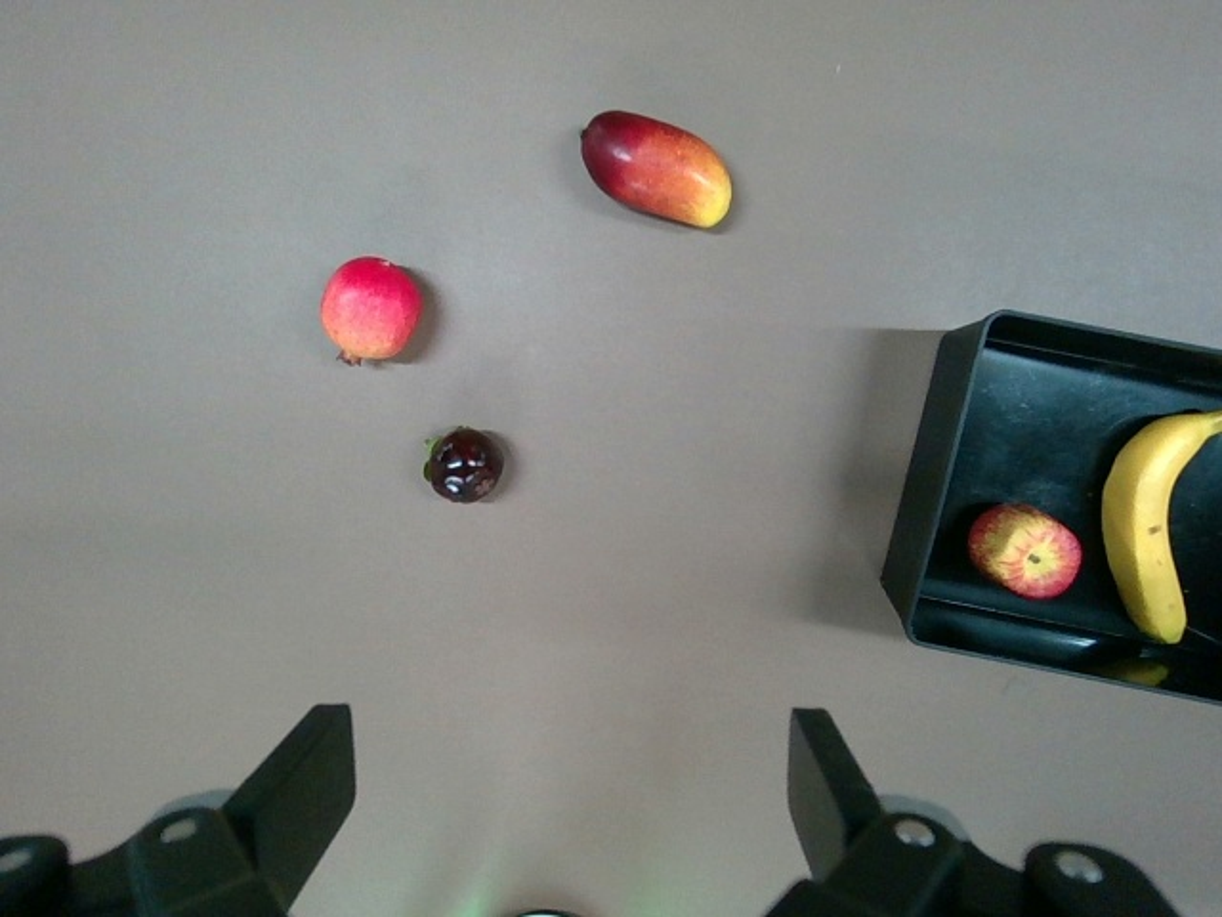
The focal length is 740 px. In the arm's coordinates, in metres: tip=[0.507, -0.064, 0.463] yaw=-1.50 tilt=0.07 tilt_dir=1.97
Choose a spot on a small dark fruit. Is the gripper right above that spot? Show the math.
Small dark fruit: at (464, 467)
Where the gripper would land: (644, 478)
Gap right in the image ≈ -0.140 m
Gap up in the image ≈ 0.016 m
Image right, in the arm's axes = (cos(yaw), sin(yaw)) = (cos(-1.50), sin(-1.50)) = (0.071, -0.997)
Image up, in the arm's axes = (-sin(yaw), cos(yaw)) = (0.997, 0.071)
Move = gap right × image right + gap up × image up = -0.140 × (0.071, -0.997) + 0.016 × (0.997, 0.071) = (0.006, 0.141) m
Target = tip + move = (0.507, -0.064) + (0.006, 0.141) = (0.513, 0.077) m
Distance to move = √(0.006² + 0.141²) = 0.141 m
Lined up (within 0.02 m)? 0.141 ≥ 0.02, so no
